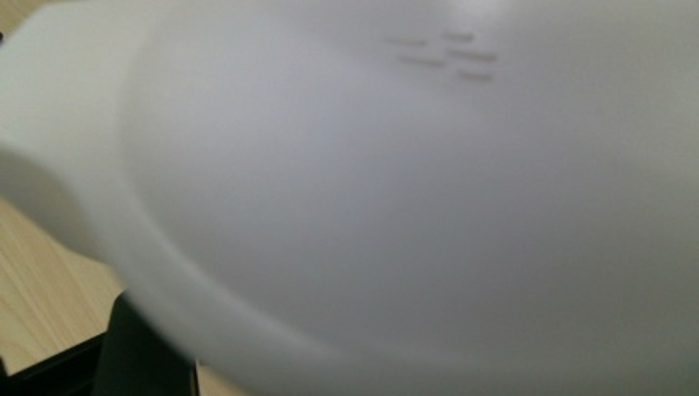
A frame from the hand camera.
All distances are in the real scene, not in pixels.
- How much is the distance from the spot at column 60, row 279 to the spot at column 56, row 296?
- about 0.9cm
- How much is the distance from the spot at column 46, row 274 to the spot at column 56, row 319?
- about 2.9cm
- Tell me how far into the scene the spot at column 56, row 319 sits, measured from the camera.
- about 17.8cm
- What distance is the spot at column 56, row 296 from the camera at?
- about 18.5cm
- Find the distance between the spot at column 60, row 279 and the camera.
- about 19.0cm
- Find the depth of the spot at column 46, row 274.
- about 19.2cm
